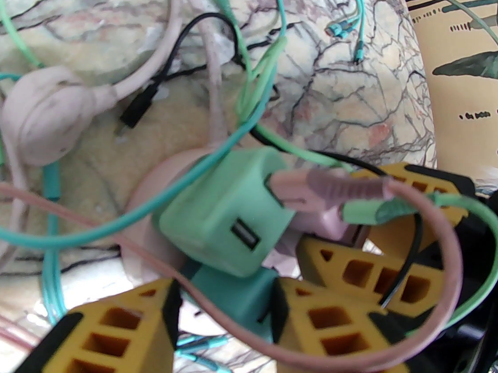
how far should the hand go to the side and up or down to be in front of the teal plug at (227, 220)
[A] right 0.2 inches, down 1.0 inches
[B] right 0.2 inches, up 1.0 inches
[B]
